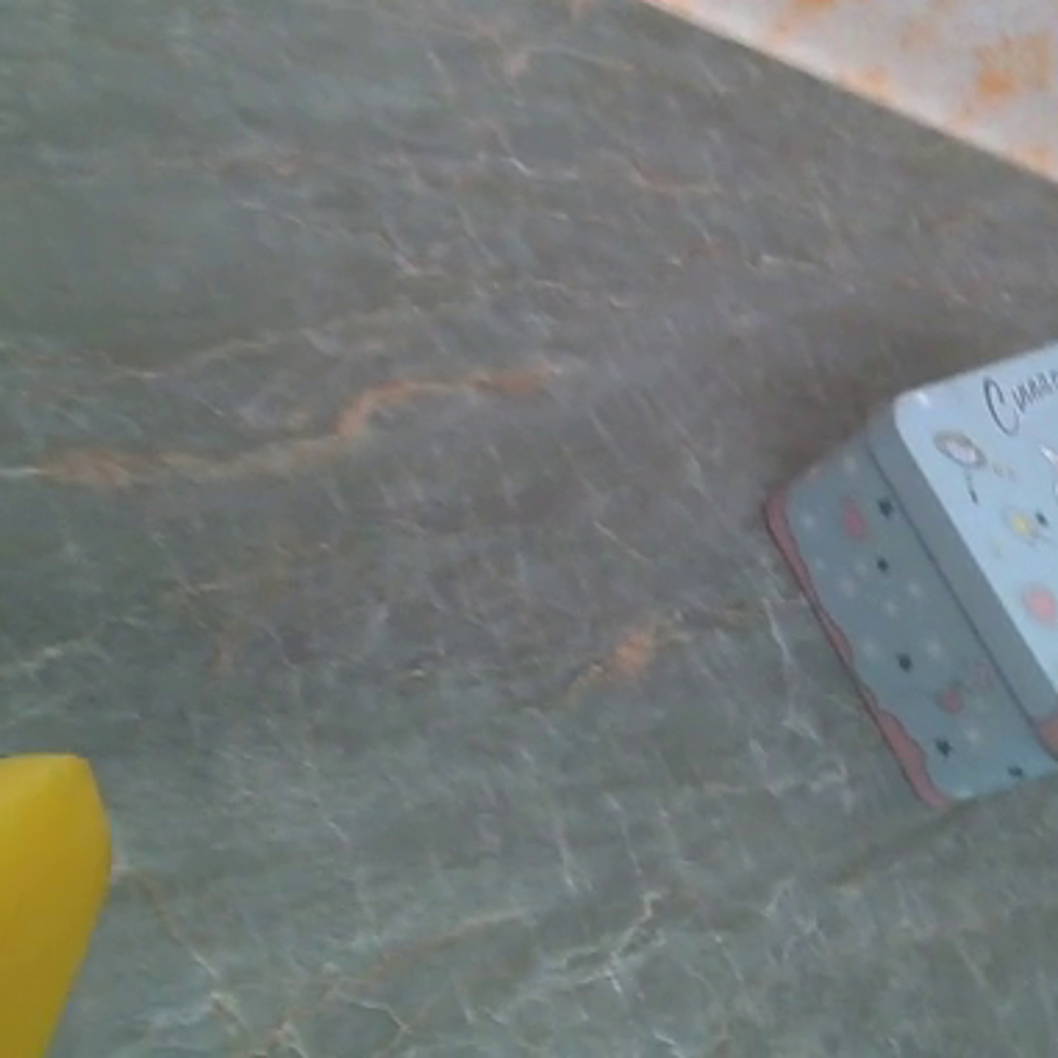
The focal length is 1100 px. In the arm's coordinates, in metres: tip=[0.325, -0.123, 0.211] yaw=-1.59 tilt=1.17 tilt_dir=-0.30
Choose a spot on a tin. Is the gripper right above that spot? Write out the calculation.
Tin: at (1048, 553)
Spot straight below the gripper: (152, 1047)
Error right in the image ≈ 0.227 m
Error up in the image ≈ 0.144 m
Image right, in the arm's axes = (cos(yaw), sin(yaw)) = (cos(-1.59), sin(-1.59)) = (-0.019, -1.000)
Image up, in the arm's axes = (-sin(yaw), cos(yaw)) = (1.000, -0.019)
Move = error right × image right + error up × image up = 0.227 × (-0.019, -1.000) + 0.144 × (1.000, -0.019) = (0.140, -0.230) m
Goal = tip + move = (0.325, -0.123) + (0.140, -0.230) = (0.465, -0.353) m
Distance to move = √(0.140² + (-0.230)²) = 0.269 m
Lined up (within 0.02 m)? 0.269 ≥ 0.02, so no
